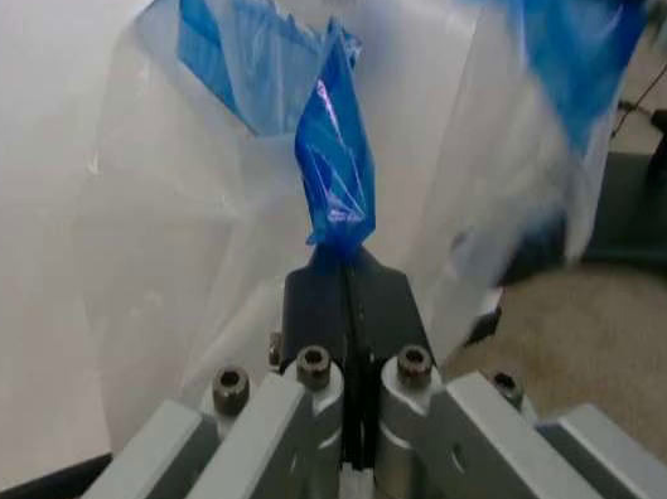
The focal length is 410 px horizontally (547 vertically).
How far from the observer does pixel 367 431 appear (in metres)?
0.099

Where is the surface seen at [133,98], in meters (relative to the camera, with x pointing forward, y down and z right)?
(0.383, -0.110, -0.195)

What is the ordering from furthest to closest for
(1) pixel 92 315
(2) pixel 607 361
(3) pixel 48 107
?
1. (2) pixel 607 361
2. (1) pixel 92 315
3. (3) pixel 48 107

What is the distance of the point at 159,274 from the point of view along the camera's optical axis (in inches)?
17.83

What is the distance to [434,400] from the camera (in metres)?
0.082

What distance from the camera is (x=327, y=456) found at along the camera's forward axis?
0.089m

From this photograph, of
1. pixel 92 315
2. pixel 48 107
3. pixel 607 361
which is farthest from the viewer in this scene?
pixel 607 361

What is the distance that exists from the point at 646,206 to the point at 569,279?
1.229 ft

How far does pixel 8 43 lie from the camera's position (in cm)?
32.0

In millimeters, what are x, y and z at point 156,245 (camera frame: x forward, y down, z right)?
(442, -4, -197)

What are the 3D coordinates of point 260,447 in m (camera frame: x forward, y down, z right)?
(0.067, 0.025, -0.012)

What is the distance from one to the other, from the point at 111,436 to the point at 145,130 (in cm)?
35.0

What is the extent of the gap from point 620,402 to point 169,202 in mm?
909

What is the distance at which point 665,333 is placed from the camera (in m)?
1.011

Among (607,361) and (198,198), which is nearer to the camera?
(198,198)

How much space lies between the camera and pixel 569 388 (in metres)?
0.867

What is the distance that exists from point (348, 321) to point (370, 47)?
385 millimetres

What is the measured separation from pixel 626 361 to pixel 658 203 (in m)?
0.545

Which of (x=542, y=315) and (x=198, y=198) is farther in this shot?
(x=542, y=315)

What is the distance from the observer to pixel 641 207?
49.35 inches

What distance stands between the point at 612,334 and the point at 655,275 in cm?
29.2

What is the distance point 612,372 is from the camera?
0.913m

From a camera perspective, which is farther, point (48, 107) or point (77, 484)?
point (77, 484)
